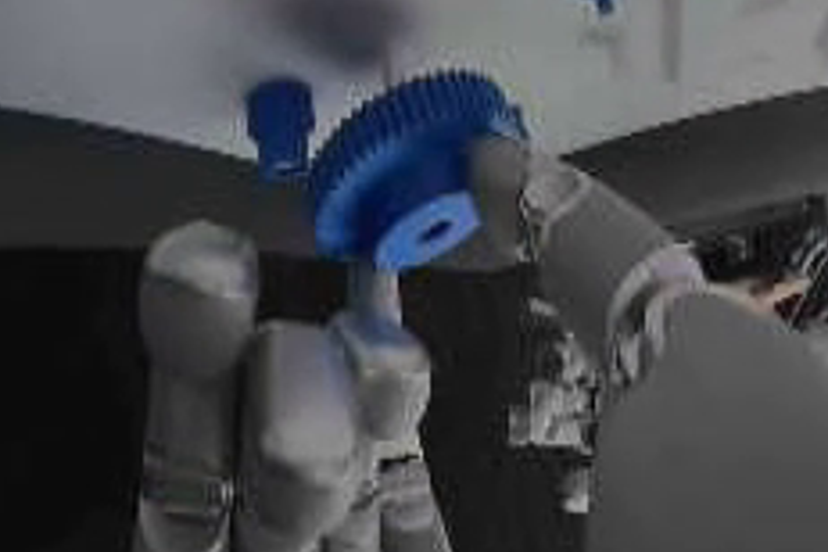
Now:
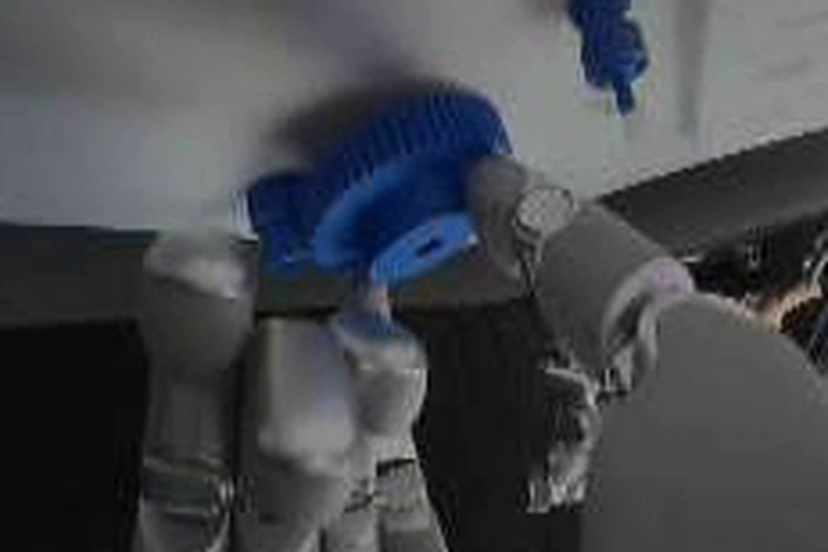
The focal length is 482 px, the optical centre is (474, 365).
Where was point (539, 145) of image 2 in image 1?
[530, 79]
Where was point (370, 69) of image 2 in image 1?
out of view
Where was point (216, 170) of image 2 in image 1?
[215, 76]
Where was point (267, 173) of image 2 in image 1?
[262, 85]
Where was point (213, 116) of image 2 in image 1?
[215, 14]
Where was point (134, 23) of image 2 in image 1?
out of view
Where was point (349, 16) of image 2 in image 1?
out of view
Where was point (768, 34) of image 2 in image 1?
out of view
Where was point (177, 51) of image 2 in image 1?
out of view
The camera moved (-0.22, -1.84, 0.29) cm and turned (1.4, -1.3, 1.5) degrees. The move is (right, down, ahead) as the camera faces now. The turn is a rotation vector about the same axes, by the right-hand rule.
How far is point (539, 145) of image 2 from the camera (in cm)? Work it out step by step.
Same point in image 1: (530, 79)
Lens distortion: too large to triangulate
Depth ≈ 16.6 cm
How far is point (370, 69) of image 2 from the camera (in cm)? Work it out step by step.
Same point in image 1: out of view, so can't triangulate
Depth ≈ 9.9 cm
